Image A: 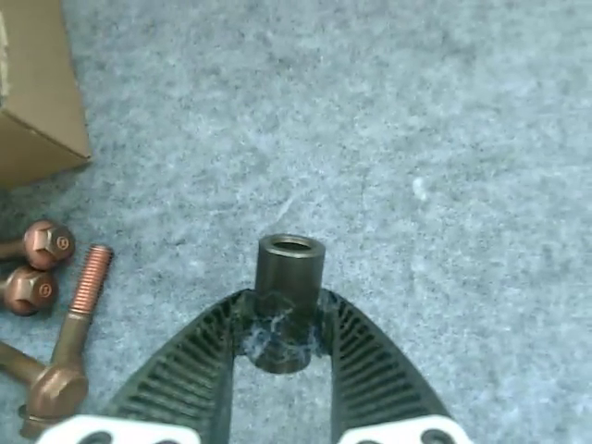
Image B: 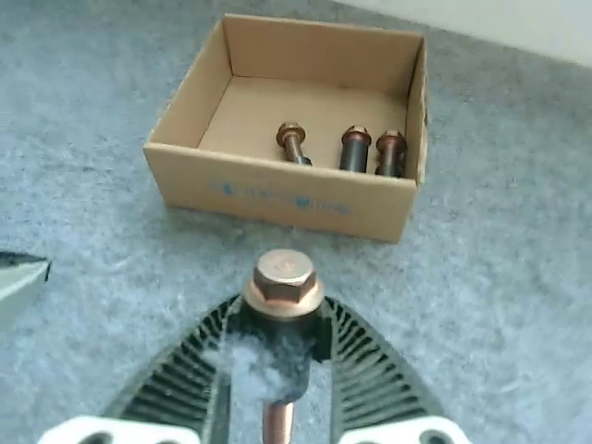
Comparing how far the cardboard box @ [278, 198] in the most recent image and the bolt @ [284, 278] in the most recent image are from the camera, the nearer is the bolt.
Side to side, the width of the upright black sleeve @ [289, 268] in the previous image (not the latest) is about 2.1 centimetres.
